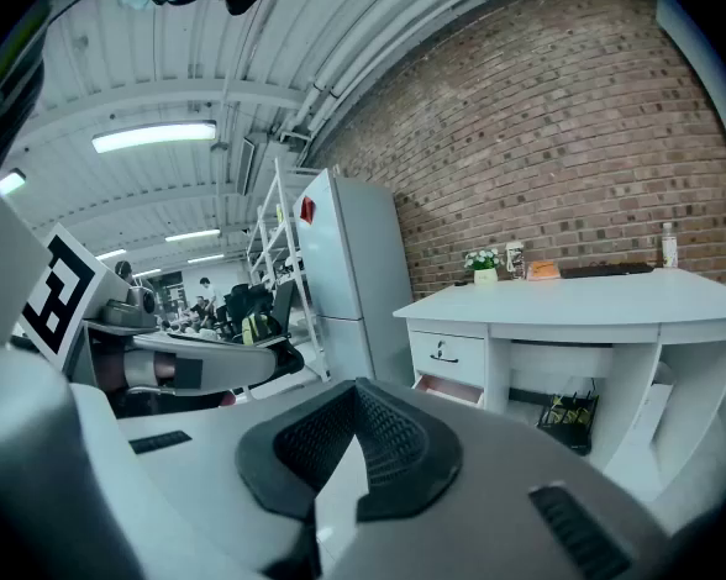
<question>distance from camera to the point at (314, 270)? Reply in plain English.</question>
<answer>The z-distance from the camera to the point at (314, 270) is 1195mm.</answer>
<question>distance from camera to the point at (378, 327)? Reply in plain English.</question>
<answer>The z-distance from the camera to the point at (378, 327) is 1072mm.</answer>
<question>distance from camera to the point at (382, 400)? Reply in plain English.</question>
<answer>The z-distance from the camera to the point at (382, 400) is 81mm.</answer>
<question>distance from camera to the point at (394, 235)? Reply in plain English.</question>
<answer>The z-distance from the camera to the point at (394, 235) is 1224mm.</answer>
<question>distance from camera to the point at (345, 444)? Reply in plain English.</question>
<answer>The z-distance from the camera to the point at (345, 444) is 89mm.</answer>
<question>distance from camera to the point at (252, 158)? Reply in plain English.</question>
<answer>The z-distance from the camera to the point at (252, 158) is 1808mm.</answer>
